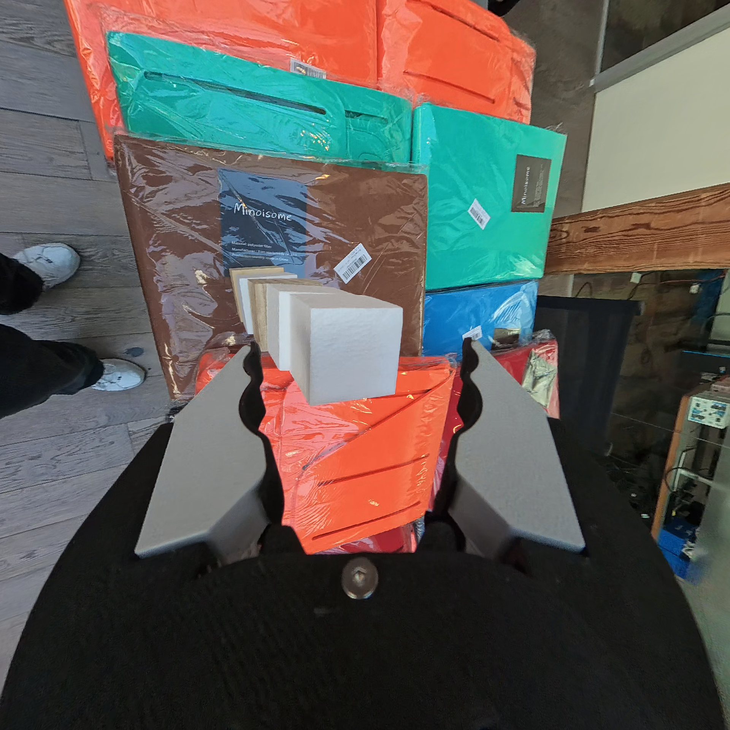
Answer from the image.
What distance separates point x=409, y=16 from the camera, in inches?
It's 17.6 inches away.
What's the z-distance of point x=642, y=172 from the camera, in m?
1.839 meters.
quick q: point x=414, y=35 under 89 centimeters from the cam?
Yes
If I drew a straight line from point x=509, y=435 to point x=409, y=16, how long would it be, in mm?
The distance is about 642 millimeters.
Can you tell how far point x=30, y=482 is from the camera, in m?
I'd say 1.061 meters.
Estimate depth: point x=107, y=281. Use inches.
Roughly 41.2 inches.
